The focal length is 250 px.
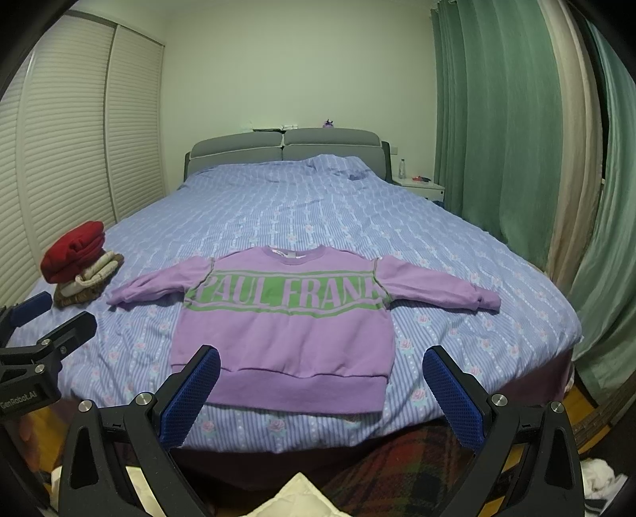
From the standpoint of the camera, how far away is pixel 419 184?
6.664 feet

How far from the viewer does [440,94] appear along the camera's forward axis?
162.1 centimetres

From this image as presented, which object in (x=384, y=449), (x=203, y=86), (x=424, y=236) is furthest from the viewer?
(x=203, y=86)

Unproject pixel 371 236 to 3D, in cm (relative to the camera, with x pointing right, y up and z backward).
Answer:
(13.1, 9.9, -64.0)

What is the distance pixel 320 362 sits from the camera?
315 mm

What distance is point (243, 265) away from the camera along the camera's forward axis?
0.502 metres

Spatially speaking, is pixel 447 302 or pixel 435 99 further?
pixel 435 99

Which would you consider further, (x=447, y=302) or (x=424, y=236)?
(x=424, y=236)

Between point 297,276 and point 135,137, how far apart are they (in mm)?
2164

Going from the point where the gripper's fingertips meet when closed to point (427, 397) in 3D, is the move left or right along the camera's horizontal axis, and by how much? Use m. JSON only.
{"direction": "right", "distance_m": 0.141}

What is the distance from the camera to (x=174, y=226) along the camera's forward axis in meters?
0.743

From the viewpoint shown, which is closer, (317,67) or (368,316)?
(368,316)

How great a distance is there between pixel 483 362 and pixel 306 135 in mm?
2049

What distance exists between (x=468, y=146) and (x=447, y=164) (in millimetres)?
340

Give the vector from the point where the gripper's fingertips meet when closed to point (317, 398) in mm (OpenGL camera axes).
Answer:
(-6, -120, -150)

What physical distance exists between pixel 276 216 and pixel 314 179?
657mm

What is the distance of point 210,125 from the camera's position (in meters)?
1.837

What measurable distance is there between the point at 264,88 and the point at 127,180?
1445mm

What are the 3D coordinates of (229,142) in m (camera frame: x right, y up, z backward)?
(-0.793, 1.120, -1.787)

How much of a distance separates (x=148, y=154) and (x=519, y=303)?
8.782 ft

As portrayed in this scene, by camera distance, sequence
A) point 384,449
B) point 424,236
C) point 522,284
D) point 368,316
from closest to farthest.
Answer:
1. point 384,449
2. point 368,316
3. point 522,284
4. point 424,236

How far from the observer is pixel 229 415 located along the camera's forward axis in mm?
269

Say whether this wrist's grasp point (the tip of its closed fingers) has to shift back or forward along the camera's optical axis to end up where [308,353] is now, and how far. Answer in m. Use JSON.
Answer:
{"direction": "forward", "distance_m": 0.198}

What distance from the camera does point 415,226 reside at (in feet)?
2.319

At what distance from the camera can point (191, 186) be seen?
1441 mm

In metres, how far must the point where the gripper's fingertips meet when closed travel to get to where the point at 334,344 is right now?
0.218

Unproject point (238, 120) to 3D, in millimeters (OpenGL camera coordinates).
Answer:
(-768, 1412, -1851)
